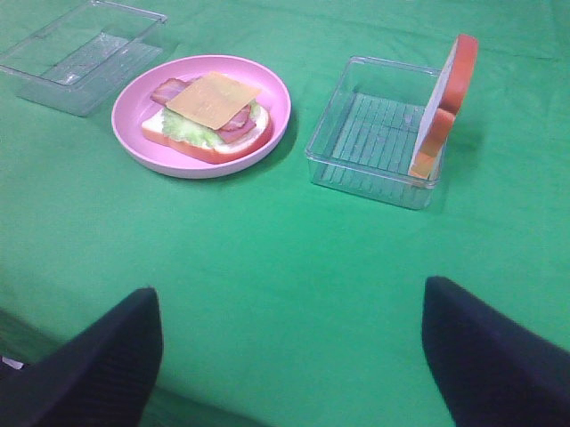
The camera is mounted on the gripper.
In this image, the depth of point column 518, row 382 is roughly 8 cm.
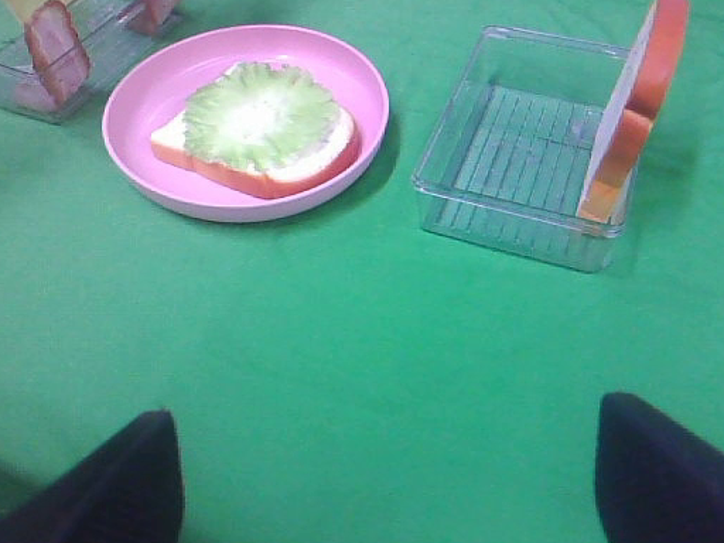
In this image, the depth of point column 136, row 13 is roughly 61 cm.
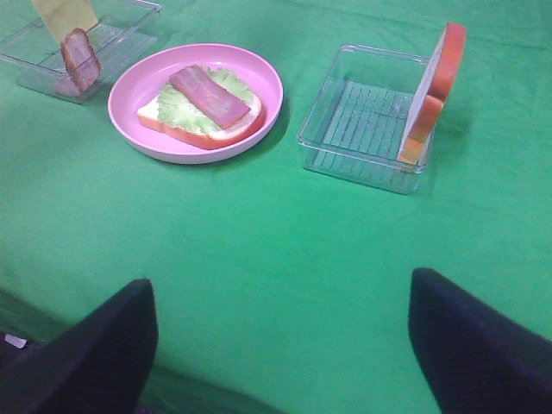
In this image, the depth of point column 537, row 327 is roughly 36 cm.
